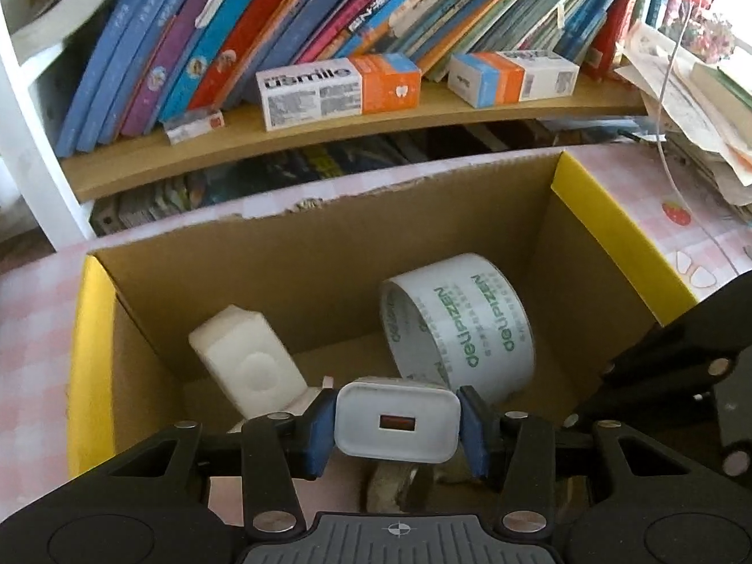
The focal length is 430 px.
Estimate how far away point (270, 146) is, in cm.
34.0
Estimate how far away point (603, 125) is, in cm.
46.8
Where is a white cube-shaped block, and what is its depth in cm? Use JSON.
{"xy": [245, 357], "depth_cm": 15.6}
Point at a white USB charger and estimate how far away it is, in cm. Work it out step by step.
Pixel: (398, 426)
Edges: (393, 460), (400, 379)
Size in the image = sqrt((400 - 393)**2 + (460 - 379)**2) = 81 px
Physical size ~ 2.8 cm
Distance = focal length * physical size / size in the image = 430 * 2.8 / 81 = 14.9 cm
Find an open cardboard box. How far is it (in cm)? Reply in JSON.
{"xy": [616, 220], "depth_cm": 17.8}
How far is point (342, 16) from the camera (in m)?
0.327
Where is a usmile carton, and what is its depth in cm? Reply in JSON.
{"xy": [337, 92], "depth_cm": 33.5}
